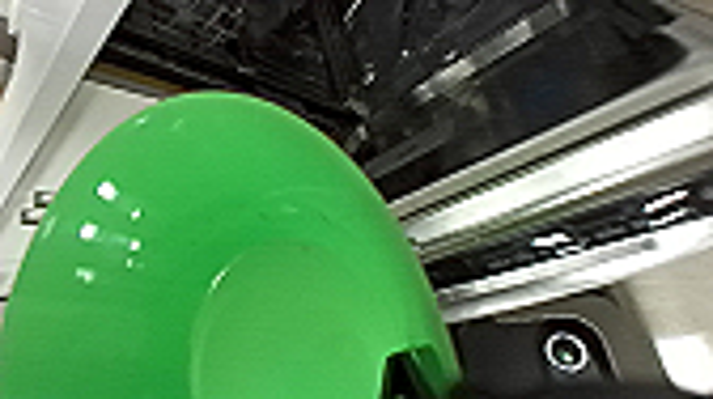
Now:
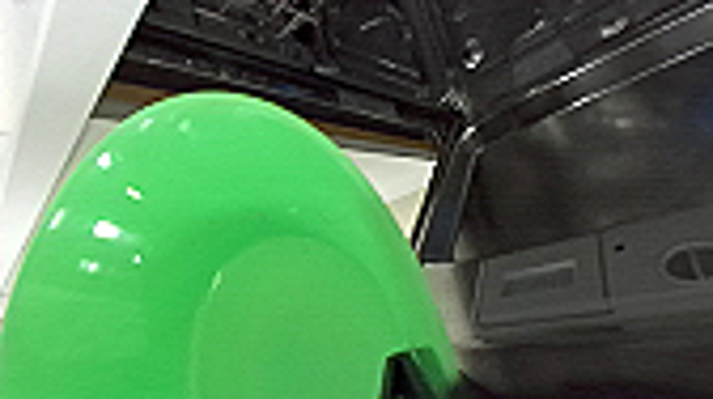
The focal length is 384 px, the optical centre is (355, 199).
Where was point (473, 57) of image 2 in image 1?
[368, 76]
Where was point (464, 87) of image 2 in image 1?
[363, 97]
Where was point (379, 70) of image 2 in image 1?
[294, 78]
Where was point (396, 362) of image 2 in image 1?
on the gripper
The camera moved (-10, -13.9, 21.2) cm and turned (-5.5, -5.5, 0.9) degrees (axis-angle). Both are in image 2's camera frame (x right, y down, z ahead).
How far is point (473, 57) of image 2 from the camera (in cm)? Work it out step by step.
Same point in image 1: (368, 76)
Lens distortion: small
With the camera's turn undone = (368, 76) rotated by (5.5, 5.5, -0.9) degrees = (404, 32)
Shift in x = 404 − 473 = -69 px
Pixels from centre = 404 − 355 = 49 px
Depth = (focal length × move right − pixels from centre × move ahead) / shift = (384 × (-10) − 49 × 21.2) / (-69) = (-3840 − 1038.8) / (-69) = -4878.8 / (-69) = 70.7 cm
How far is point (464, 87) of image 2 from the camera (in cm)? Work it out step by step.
Same point in image 1: (363, 97)
Lens distortion: small
With the camera's turn undone = (363, 97) rotated by (5.5, 5.5, -0.9) degrees = (399, 55)
Shift in x = 399 − 464 = -65 px
Pixels from centre = 399 − 355 = 44 px
Depth = (focal length × move right − pixels from centre × move ahead) / shift = (384 × (-10) − 44 × 21.2) / (-65) = (-3840 − 932.8) / (-65) = -4772.8 / (-65) = 73.4 cm
